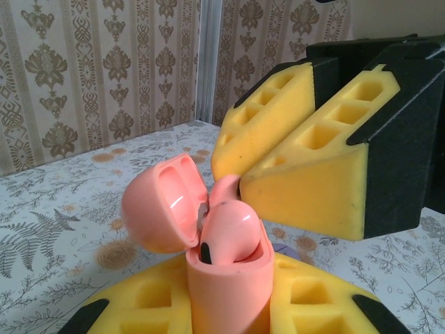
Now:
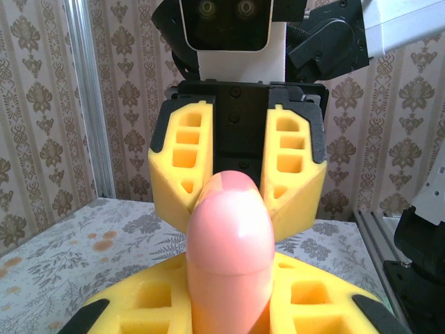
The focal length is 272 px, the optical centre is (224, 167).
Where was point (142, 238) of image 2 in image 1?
hidden
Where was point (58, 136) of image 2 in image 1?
[174, 47]
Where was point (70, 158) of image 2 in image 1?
[179, 73]
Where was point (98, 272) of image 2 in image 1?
hidden
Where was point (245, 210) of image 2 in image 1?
moved
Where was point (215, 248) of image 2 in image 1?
moved
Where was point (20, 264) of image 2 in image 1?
[124, 154]
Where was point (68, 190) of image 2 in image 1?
[172, 104]
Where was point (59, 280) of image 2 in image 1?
hidden
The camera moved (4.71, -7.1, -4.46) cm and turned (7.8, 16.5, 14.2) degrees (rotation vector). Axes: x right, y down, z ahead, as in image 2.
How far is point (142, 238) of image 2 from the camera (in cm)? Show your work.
Match in image 1: hidden, so can't triangulate
Estimated depth: about 59.0 cm
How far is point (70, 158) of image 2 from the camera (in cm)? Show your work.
Match in image 1: (179, 73)
Lens distortion: small
Corrected for the turn = (179, 73) rotated by (-7.8, -16.5, -14.2) degrees = (76, 130)
Parallax in y = 130 - 158 = -28 px
Pixels from centre = 130 - 167 = -37 px
Depth = (focal length * move down - pixels from centre * move ahead) / parallax = (272 * (-7.1) - (-37) * (-4.46)) / (-28) = (-1931.2 - 165.02) / (-28) = -2096.22 / (-28) = 74.9 cm
